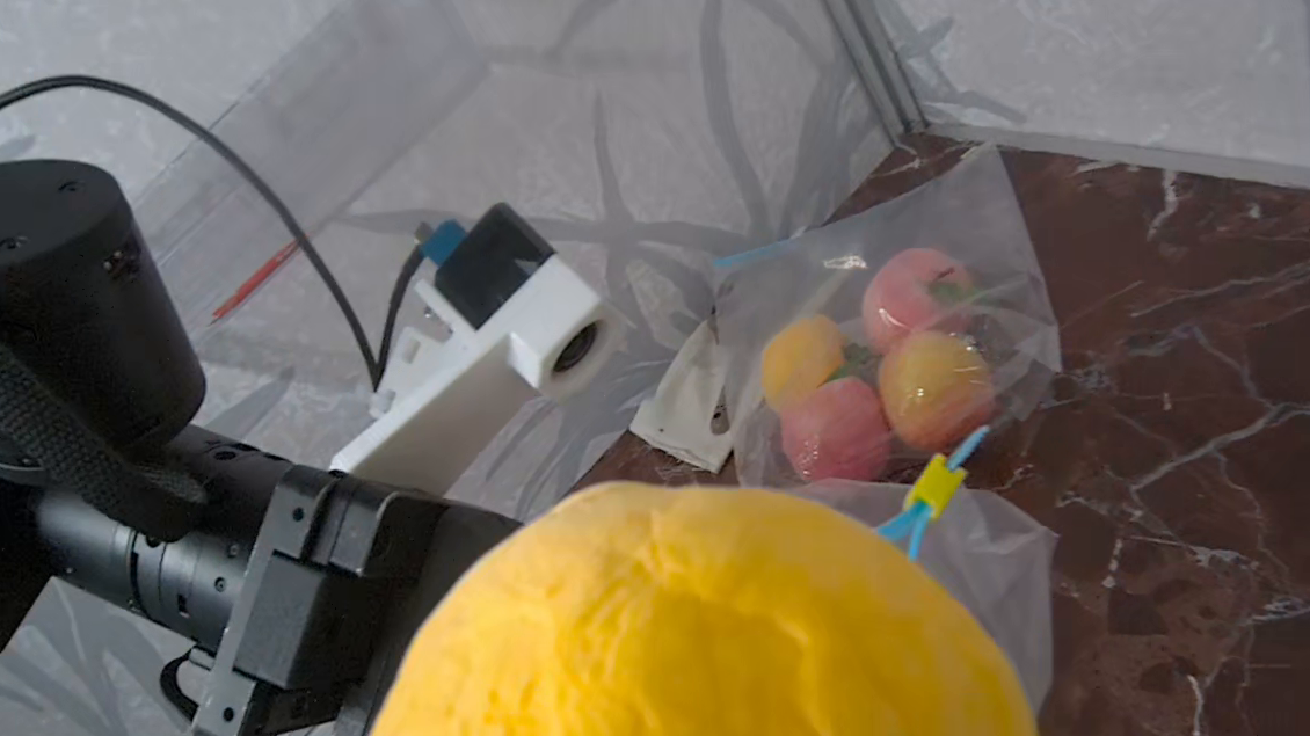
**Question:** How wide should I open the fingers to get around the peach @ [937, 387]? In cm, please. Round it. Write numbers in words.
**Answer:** Six centimetres.

